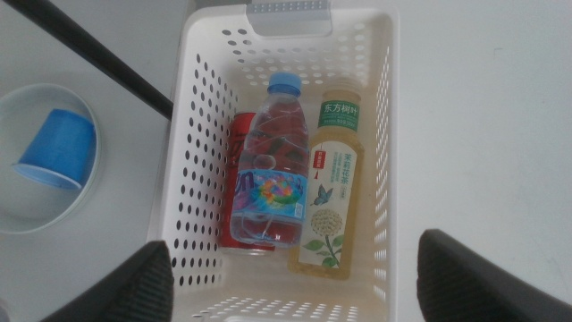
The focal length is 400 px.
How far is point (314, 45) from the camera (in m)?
0.369
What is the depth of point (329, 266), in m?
0.356
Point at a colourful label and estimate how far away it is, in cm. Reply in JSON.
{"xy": [271, 190], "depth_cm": 32.8}
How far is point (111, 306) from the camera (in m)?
0.081
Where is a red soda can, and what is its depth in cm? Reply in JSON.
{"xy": [239, 131], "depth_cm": 43.2}
